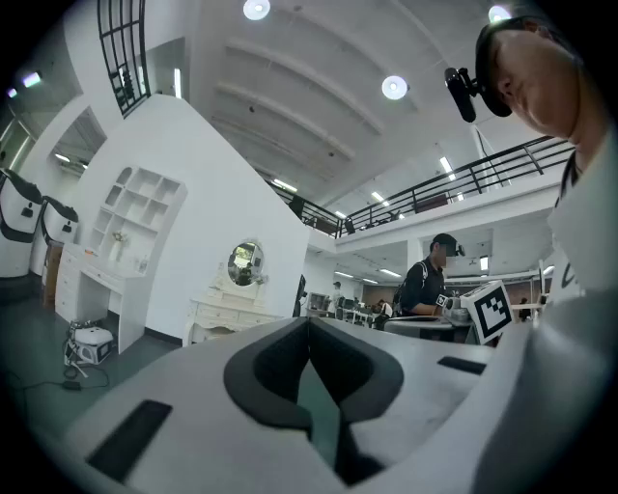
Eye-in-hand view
<question>If I drew a straight line from point column 269, row 278 to the table located at column 226, row 313, how long would it be? Reply in plain English.</question>
<answer>About 78 centimetres apart.</answer>
<question>Looking at this photo, would you say point column 321, row 262 is nearer to the camera than the table located at column 226, row 313? Return a boolean.</question>
<answer>false</answer>
<question>Which is nearer in depth, point column 313, row 245 or point column 195, row 250? Reply in plain English.</question>
<answer>That would be point column 195, row 250.</answer>
